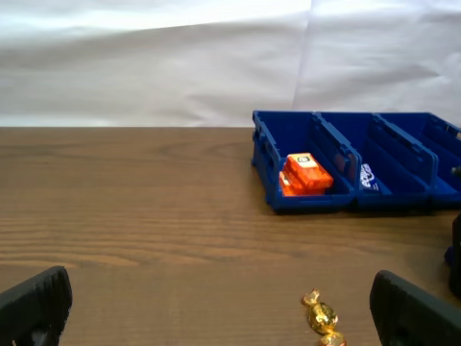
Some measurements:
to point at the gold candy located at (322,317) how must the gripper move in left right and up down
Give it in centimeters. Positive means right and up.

(8.4, -15.0)

